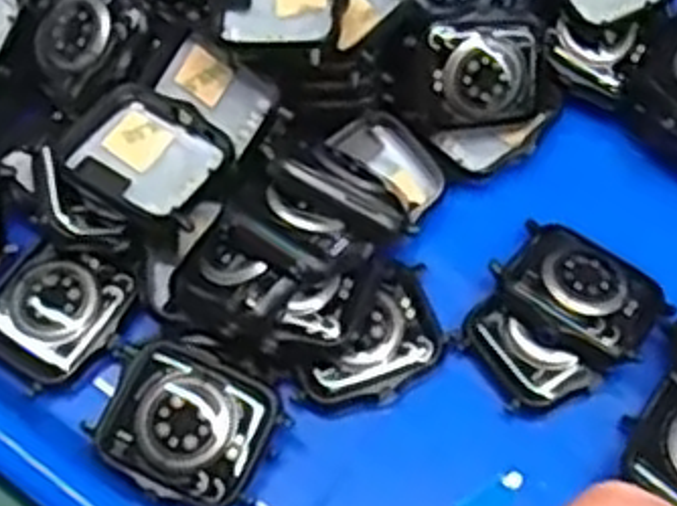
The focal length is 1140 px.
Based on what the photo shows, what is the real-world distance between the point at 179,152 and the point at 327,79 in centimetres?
4.8

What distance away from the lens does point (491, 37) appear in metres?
0.338

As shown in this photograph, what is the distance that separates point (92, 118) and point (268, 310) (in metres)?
0.079

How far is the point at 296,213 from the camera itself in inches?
12.42

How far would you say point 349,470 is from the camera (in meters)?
0.320

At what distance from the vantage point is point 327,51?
1.052 ft

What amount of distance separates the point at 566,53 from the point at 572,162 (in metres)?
0.035

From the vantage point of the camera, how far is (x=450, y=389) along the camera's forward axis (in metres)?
0.332

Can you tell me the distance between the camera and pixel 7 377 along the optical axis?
328 millimetres

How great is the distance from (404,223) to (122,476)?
101 mm

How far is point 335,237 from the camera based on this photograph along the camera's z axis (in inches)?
12.26

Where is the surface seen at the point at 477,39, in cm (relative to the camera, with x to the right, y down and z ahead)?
(4.2, -6.4, 33.6)

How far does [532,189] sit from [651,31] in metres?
0.063

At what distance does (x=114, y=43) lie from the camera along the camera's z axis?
1.121 feet

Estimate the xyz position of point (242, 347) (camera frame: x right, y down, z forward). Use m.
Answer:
(-0.026, 0.026, 0.322)

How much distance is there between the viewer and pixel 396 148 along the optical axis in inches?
13.86

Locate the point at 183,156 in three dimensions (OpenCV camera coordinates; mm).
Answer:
(-45, -28, 334)

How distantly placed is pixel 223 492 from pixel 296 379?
0.037 m
